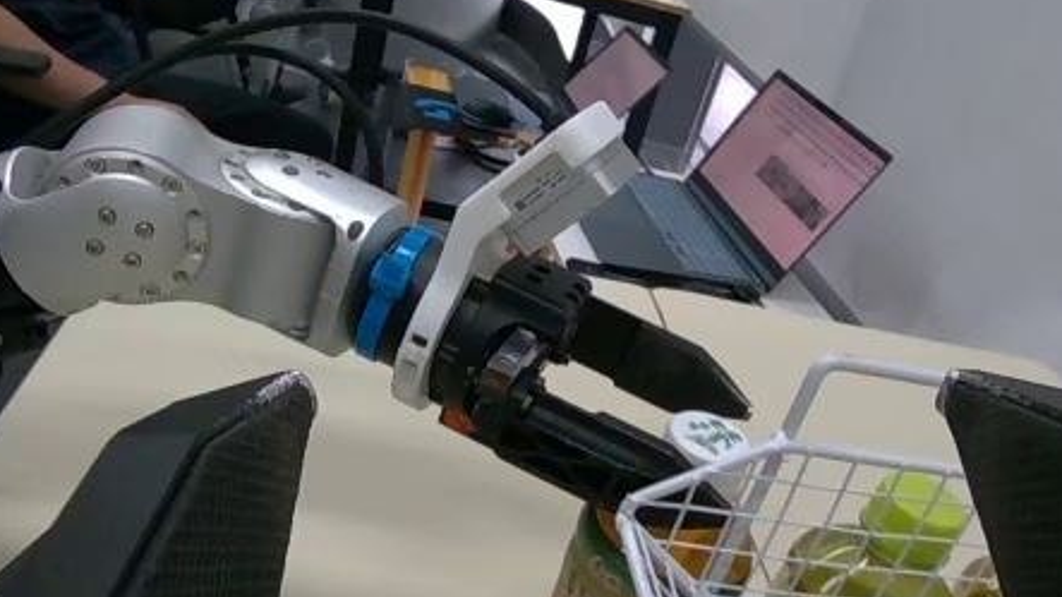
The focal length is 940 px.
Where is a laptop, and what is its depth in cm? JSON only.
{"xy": [727, 231], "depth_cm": 118.5}
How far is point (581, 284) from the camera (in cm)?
31.9
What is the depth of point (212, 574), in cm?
7.3
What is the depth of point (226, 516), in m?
0.077
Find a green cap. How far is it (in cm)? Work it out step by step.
Pixel: (919, 519)
Edges: (872, 499), (955, 540)
Size in pixels = √((955 − 872)² + (540 − 499)²) = 93 px
Actual size ≈ 2.8 cm
Distance from the camera = focal length × actual size / size in pixels = 940 × 2.8 / 93 = 28.3 cm
